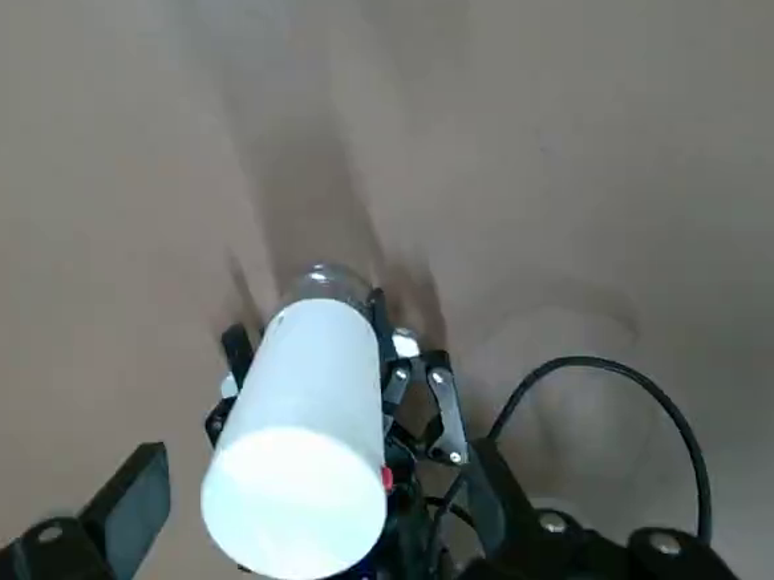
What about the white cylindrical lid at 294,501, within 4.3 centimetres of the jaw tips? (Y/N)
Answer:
Y
